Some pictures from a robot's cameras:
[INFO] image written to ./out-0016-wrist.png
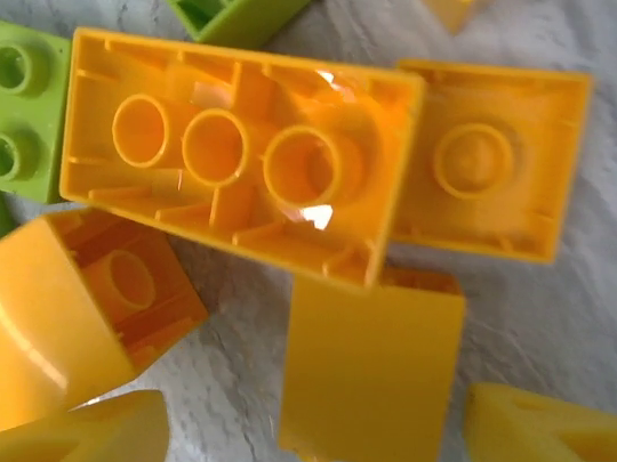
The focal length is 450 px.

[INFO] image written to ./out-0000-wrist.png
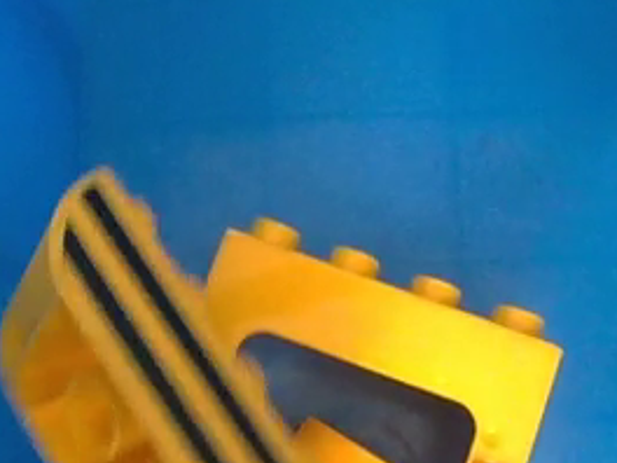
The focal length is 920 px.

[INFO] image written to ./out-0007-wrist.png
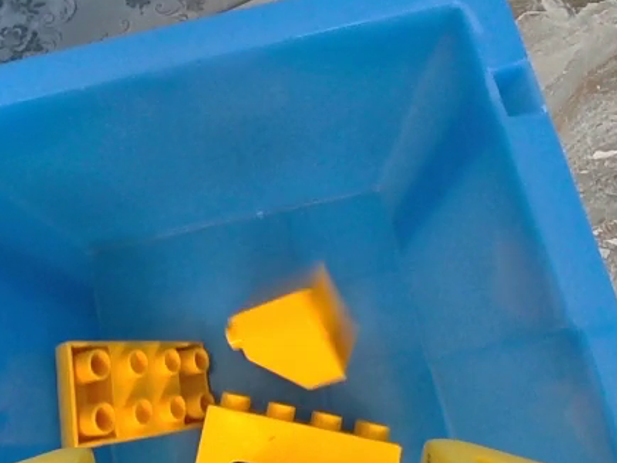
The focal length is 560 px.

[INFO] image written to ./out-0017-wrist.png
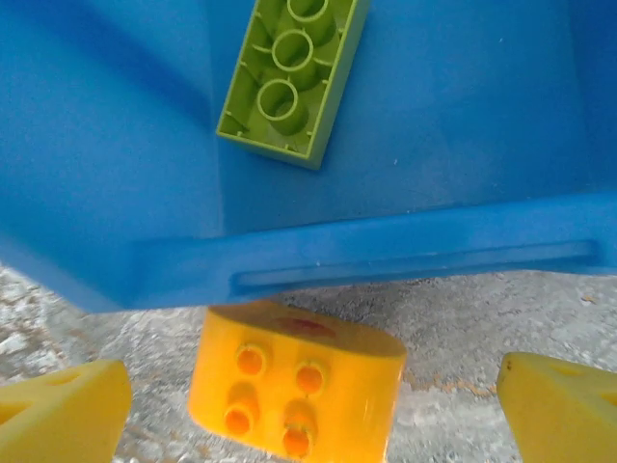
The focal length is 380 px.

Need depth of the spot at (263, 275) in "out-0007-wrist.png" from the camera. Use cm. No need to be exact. 22 cm
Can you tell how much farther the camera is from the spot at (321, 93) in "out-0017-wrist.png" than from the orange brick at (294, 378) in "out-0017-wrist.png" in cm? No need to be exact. 4 cm
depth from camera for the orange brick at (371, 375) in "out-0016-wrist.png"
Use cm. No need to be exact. 8 cm
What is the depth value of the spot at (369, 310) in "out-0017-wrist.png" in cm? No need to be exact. 13 cm
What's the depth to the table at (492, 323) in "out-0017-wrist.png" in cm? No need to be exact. 12 cm
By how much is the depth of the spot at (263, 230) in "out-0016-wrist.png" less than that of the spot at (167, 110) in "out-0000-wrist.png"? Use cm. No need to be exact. 13 cm
